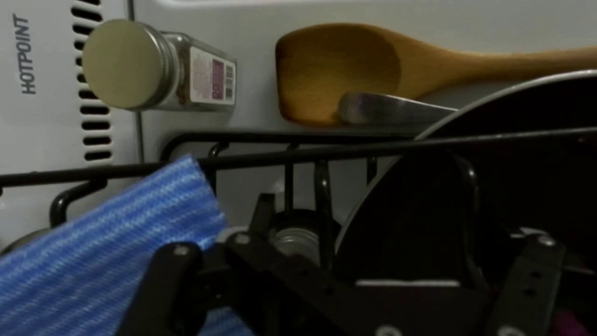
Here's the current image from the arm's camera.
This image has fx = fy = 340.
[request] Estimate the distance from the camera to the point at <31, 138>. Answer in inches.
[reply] 8.4 inches
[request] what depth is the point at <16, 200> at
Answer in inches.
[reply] 8.2 inches
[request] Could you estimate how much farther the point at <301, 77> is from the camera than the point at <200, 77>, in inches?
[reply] 1.7 inches
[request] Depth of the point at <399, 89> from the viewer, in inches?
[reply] 9.0 inches
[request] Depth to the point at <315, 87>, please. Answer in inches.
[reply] 9.5 inches
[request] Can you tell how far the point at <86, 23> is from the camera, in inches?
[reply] 9.3 inches
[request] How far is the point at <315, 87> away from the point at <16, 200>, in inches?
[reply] 8.0 inches
